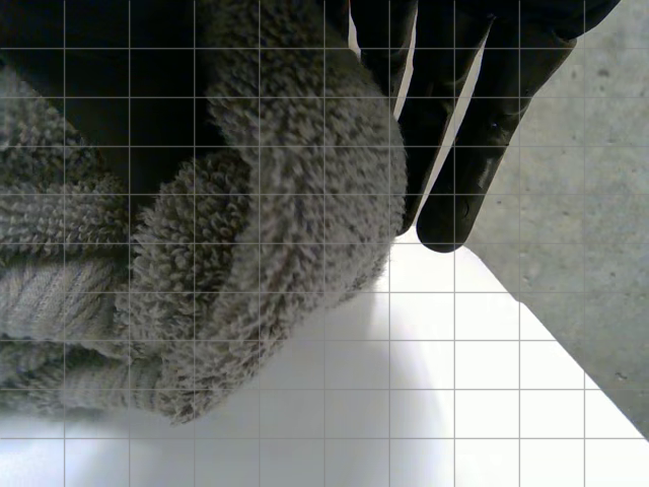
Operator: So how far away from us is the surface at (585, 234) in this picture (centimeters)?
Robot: around 52 cm
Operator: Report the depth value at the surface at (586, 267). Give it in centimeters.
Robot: around 53 cm
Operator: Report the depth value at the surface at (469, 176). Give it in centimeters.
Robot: around 12 cm
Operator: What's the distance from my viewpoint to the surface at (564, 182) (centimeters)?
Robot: around 50 cm
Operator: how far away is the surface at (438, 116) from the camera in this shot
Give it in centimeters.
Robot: around 13 cm
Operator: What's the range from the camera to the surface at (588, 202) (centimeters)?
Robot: around 50 cm
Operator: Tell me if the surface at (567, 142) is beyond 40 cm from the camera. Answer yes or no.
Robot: yes
